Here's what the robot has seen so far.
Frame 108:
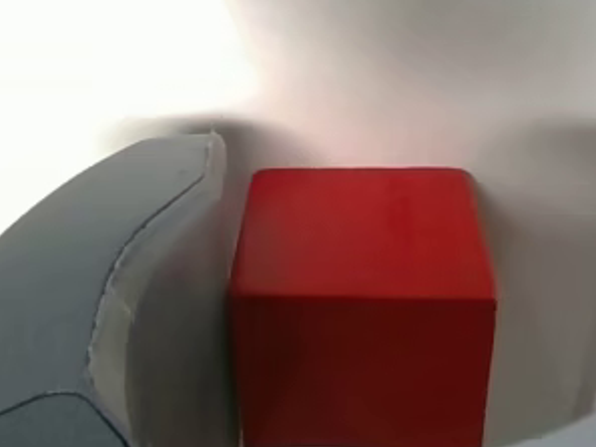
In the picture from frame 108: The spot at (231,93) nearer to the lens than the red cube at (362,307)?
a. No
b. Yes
a
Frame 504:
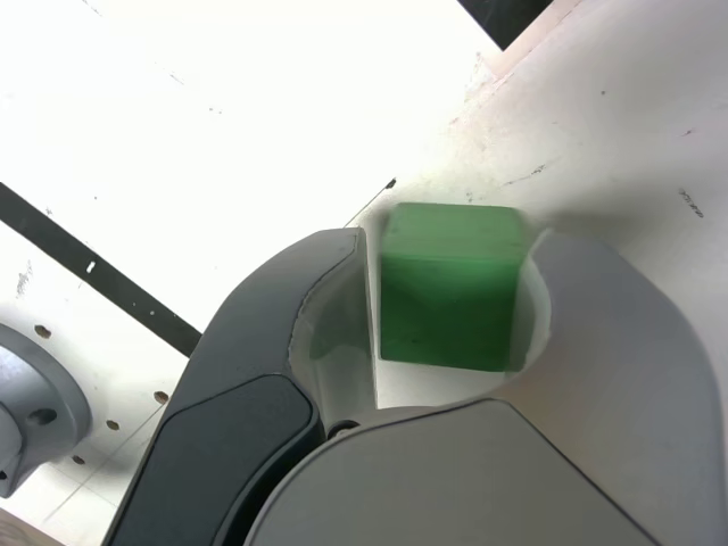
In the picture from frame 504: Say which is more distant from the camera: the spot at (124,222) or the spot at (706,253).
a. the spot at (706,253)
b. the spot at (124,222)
b
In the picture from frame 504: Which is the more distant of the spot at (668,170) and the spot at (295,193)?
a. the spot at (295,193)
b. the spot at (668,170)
a
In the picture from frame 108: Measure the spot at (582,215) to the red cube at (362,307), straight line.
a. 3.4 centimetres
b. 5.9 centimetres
b
